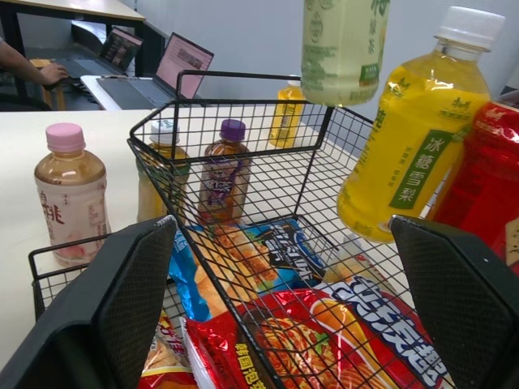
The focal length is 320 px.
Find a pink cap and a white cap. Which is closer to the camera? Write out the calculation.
Pink cap: at (66, 138), depth ~ 27.4 cm
White cap: at (474, 27), depth ~ 16.3 cm
Depths: 16.3 < 27.4
Closer to the camera: white cap
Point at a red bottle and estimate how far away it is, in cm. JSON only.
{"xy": [478, 198], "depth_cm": 16.2}
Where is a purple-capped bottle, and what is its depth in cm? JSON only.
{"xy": [224, 185], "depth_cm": 36.2}
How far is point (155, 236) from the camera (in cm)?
8.2
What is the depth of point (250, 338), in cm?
11.9
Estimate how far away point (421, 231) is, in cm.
8.5
